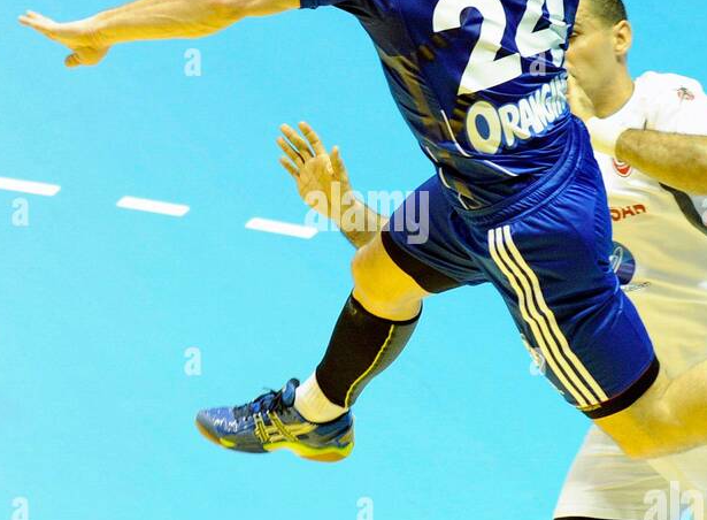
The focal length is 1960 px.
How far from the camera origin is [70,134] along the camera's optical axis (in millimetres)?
10036

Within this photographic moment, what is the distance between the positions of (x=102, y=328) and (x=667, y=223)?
3.30m

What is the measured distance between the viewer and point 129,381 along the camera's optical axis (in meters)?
8.62

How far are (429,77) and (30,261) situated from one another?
390 cm

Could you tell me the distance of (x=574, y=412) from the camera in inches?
352

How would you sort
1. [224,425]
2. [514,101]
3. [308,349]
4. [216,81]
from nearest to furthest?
[514,101] < [224,425] < [308,349] < [216,81]

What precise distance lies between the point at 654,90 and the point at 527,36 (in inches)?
29.0

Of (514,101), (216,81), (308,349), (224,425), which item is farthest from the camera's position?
(216,81)

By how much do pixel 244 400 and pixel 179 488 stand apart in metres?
0.56

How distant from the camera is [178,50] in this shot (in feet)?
35.2

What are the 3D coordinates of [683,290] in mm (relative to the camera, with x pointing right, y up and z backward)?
(1101, -102, -6516)

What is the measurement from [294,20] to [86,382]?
3.11m

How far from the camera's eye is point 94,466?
8.11 metres

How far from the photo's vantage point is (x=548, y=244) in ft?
19.3

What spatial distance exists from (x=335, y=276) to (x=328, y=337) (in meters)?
0.49

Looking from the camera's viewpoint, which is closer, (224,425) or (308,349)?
(224,425)

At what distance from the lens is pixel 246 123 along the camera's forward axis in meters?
10.1

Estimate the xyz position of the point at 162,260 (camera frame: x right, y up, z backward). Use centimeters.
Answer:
(-91, 0, -933)

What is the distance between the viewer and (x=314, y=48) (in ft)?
35.0

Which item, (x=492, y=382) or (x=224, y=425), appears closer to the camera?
(x=224, y=425)

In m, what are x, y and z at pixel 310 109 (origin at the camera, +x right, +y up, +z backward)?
(-0.22, 0.78, -10.17)

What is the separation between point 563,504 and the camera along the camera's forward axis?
650cm

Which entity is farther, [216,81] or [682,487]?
[216,81]
